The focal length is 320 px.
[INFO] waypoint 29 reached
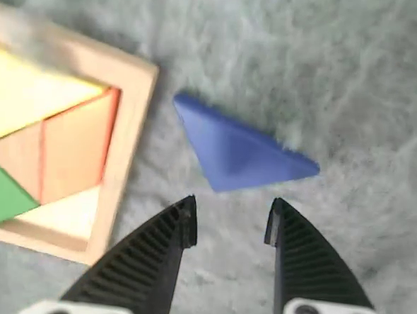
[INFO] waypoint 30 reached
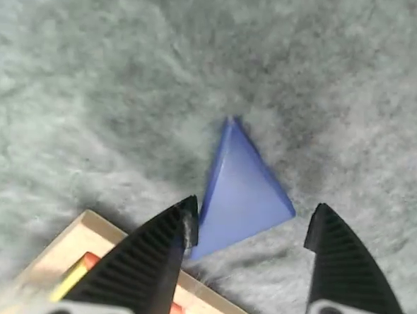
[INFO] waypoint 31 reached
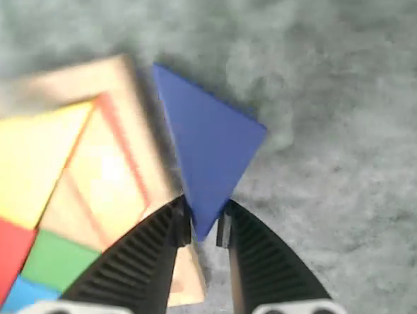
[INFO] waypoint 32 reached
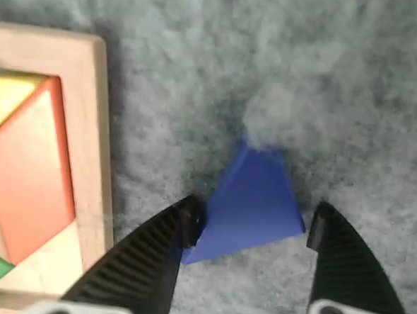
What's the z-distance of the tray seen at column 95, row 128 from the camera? Around 91 mm
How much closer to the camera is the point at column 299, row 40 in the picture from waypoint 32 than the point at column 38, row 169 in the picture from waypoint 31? 43 mm
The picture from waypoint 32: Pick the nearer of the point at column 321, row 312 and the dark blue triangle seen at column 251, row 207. The point at column 321, row 312
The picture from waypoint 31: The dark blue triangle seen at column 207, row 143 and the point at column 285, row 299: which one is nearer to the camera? The point at column 285, row 299
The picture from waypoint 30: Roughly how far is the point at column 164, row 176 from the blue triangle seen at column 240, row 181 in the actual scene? Around 28 mm
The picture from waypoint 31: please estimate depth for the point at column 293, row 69 Around 114 mm
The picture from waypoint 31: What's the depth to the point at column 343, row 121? Around 122 mm
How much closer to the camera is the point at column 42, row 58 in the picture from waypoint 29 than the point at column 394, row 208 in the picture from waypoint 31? 26 mm
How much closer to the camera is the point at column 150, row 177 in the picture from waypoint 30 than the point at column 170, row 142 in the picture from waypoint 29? 22 mm
